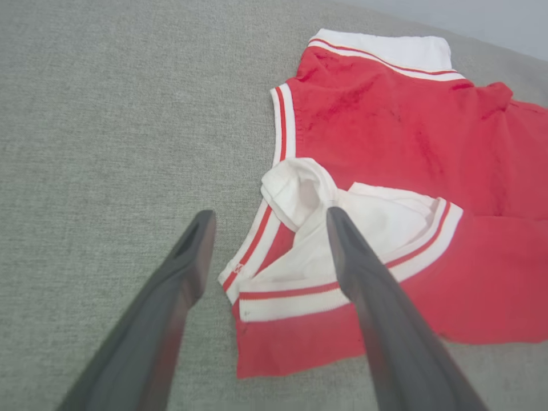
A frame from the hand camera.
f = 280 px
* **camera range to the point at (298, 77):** 0.225 m
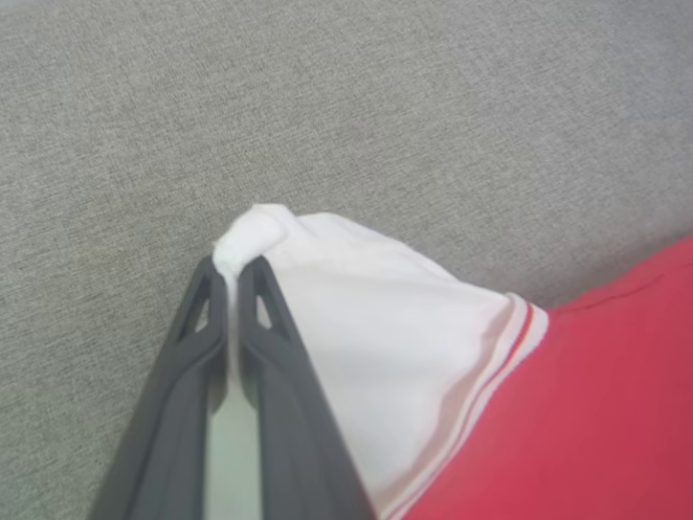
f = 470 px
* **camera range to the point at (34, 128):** 0.172 m
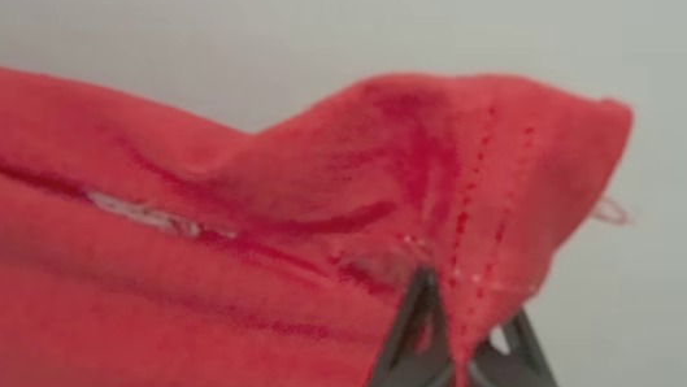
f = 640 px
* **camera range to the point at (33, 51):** 0.327 m
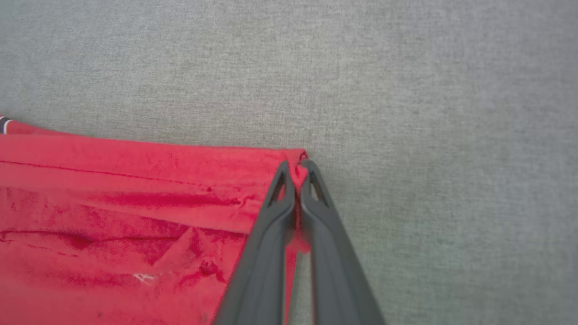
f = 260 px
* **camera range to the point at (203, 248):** 0.147 m
